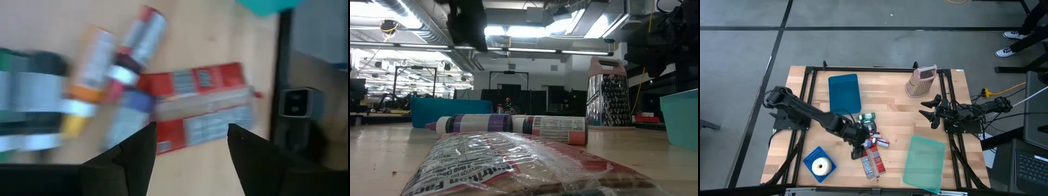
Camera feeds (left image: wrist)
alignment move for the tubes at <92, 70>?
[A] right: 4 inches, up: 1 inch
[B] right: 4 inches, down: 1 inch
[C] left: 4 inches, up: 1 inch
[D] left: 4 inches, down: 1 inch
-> [C]
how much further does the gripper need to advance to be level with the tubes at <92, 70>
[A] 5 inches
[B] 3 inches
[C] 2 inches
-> [B]
